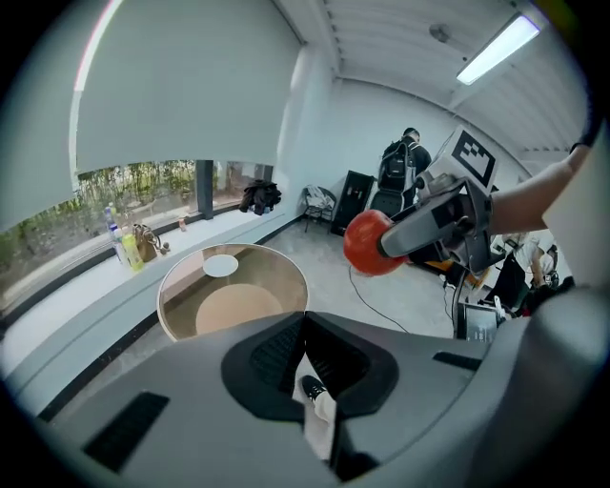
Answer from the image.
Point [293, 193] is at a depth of 2.09 m.
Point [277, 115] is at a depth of 1.35 m.
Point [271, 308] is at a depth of 0.56 m.
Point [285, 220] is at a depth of 2.21 m.
